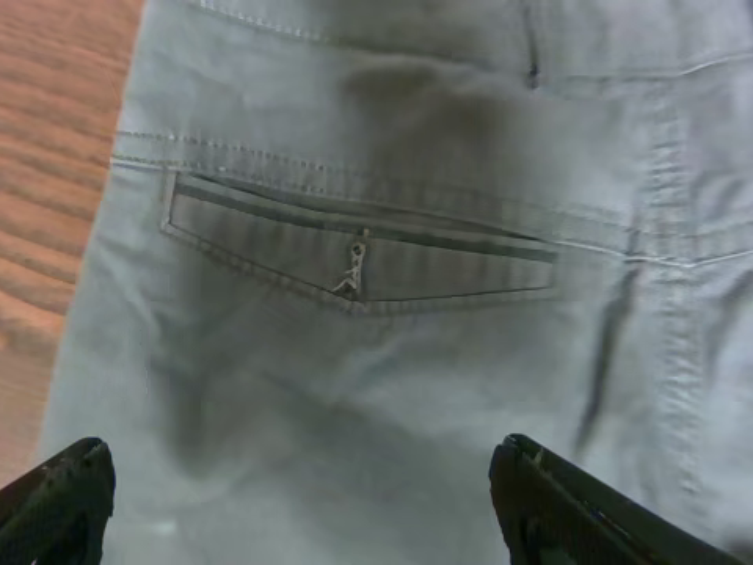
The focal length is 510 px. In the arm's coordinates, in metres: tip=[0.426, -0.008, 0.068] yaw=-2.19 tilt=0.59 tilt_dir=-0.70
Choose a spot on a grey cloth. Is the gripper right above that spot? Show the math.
Grey cloth: pixel (446, 245)
Where the gripper would land: (289, 414)
Error right in the image: about 0.054 m
Error up in the image: about 0.058 m
Image right, in the arm's axes = (cos(yaw), sin(yaw)) = (cos(-2.19), sin(-2.19)) = (-0.580, -0.814)
Image up, in the arm's axes = (-sin(yaw), cos(yaw)) = (0.814, -0.580)
Move = error right * image right + error up * image up = 0.054 * (-0.580, -0.814) + 0.058 * (0.814, -0.580) = (0.016, -0.078) m
Target = tip + move = (0.426, -0.008) + (0.016, -0.078) = (0.442, -0.086) m
Distance to move = sqrt(0.016^2 + (-0.078)^2) = 0.080 m
Lined up (within 0.02 m)? 0.080 >= 0.02, so no
